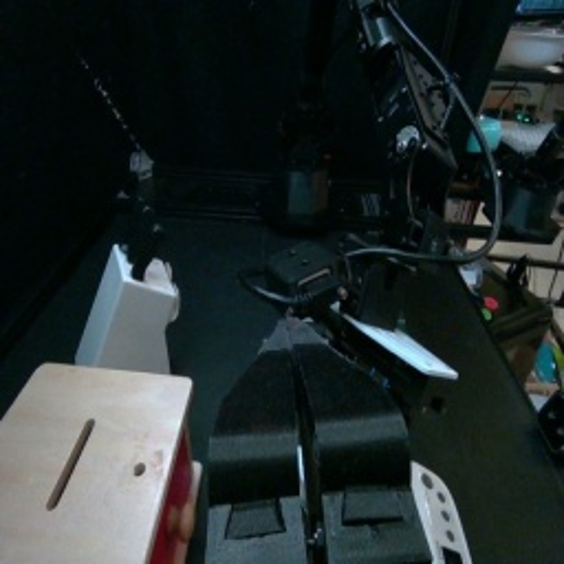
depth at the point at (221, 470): 2.6 inches
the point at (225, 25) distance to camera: 32.8 inches
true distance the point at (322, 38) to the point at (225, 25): 14.3 inches
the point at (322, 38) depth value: 23.0 inches
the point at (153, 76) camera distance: 35.1 inches
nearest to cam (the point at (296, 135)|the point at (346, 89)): The point at (296, 135)
